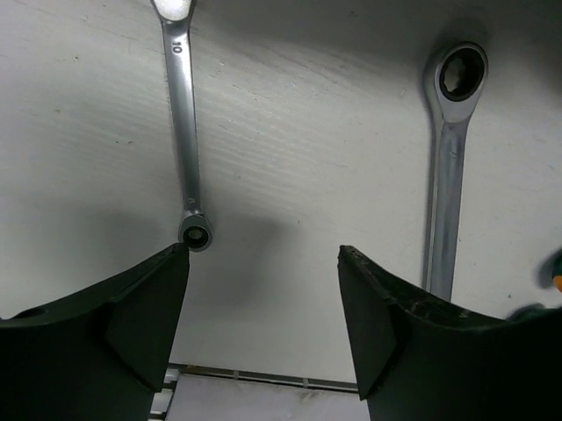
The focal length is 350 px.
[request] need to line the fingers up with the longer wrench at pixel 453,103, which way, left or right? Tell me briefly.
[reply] Right for the longer wrench at pixel 453,103.
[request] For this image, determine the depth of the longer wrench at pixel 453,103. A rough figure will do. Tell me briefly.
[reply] It's about 18 centimetres away.
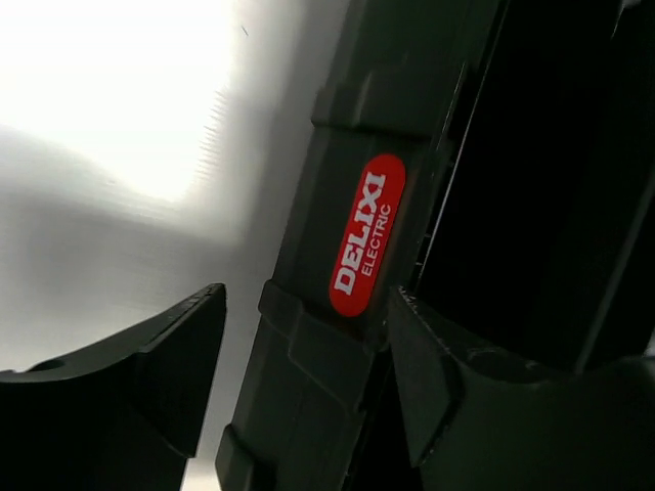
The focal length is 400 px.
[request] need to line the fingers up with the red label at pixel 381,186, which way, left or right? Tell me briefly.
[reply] Right for the red label.
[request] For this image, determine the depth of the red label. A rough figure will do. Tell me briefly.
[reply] It's about 19 centimetres away.
